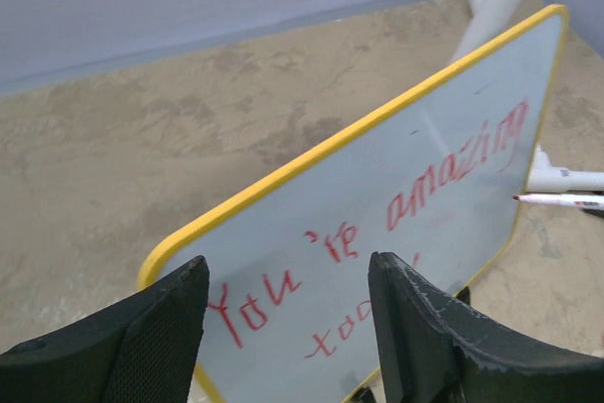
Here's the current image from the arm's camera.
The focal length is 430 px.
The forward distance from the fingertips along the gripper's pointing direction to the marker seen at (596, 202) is one hundred sixteen millimetres.
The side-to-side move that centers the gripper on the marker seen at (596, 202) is two hundred nine millimetres to the right.
